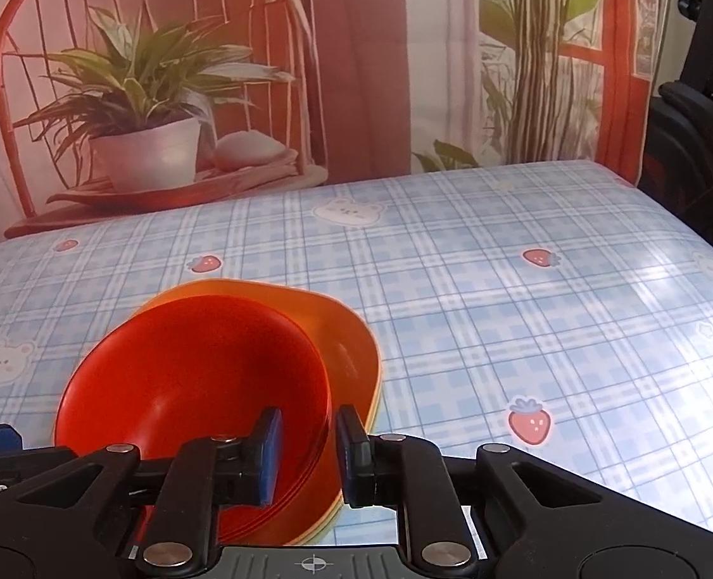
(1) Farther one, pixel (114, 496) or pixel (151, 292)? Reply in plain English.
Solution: It's pixel (151, 292).
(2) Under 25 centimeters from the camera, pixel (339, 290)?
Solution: no
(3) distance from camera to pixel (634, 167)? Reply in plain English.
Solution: Its depth is about 64.1 centimeters.
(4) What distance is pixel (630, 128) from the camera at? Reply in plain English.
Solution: About 60.0 centimeters from the camera.
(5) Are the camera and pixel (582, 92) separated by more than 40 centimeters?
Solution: yes
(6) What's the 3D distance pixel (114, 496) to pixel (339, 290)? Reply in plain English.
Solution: About 27.5 centimeters apart.
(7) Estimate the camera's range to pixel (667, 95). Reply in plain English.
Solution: Close to 63.1 centimeters.
